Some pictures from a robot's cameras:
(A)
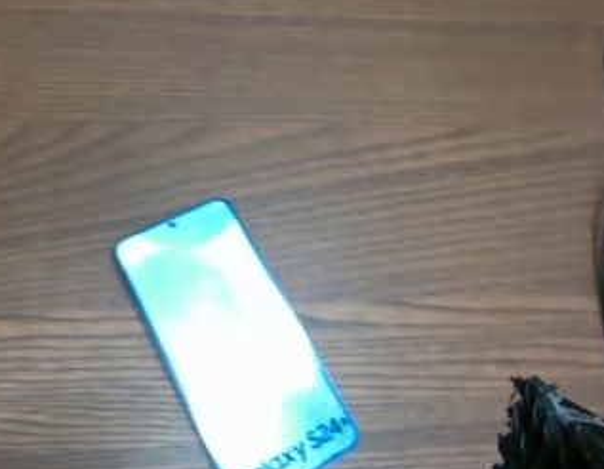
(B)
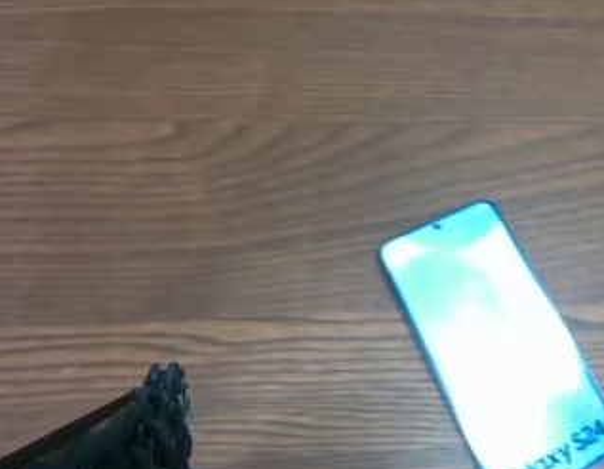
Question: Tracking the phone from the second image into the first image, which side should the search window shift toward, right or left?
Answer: left

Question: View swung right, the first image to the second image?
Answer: no

